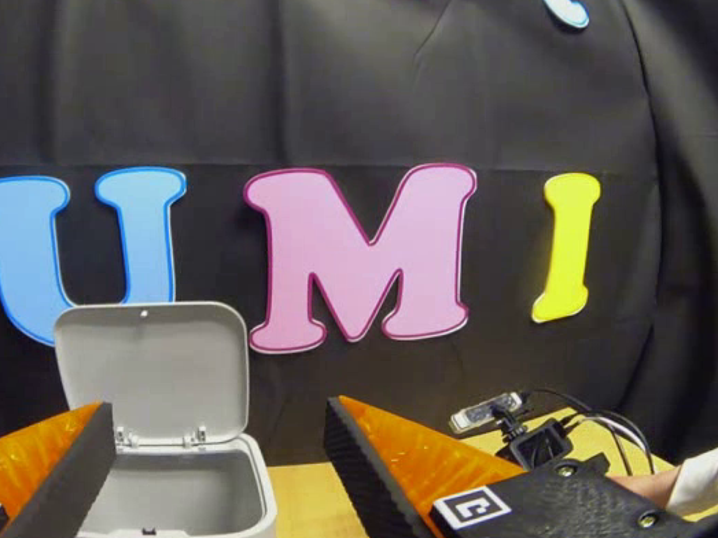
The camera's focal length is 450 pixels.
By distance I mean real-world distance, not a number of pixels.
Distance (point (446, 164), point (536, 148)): 0.196 m
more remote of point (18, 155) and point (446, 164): point (446, 164)
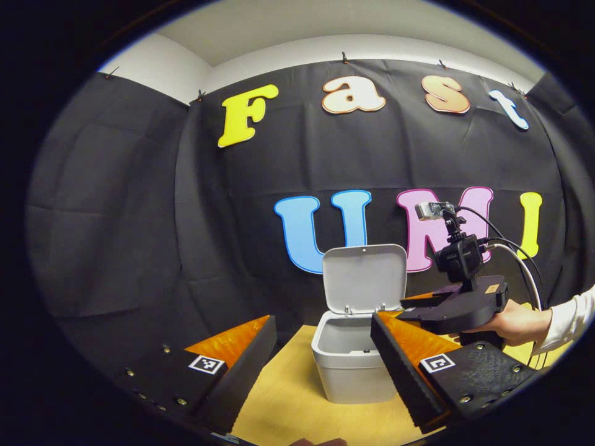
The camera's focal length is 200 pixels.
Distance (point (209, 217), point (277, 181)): 0.351 m
